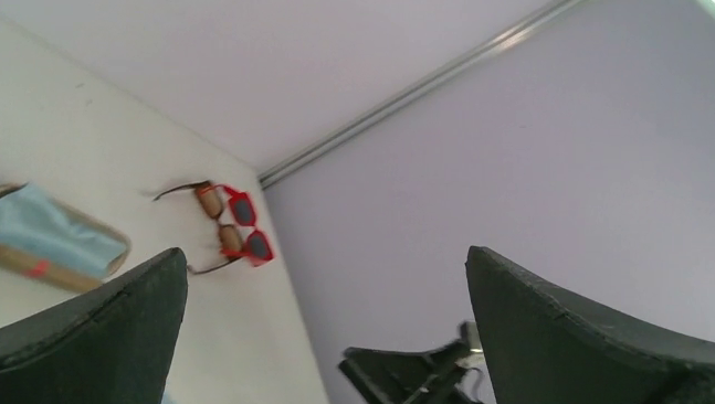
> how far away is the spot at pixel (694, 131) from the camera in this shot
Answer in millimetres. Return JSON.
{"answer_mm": 843}
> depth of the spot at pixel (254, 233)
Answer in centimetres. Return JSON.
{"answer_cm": 88.1}
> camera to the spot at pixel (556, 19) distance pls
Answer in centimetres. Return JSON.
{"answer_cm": 99.7}
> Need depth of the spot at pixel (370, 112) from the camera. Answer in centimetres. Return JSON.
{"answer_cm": 107.1}
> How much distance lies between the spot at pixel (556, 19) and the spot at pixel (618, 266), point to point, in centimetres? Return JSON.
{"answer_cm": 51.6}
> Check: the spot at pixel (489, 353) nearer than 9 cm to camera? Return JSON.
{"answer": false}
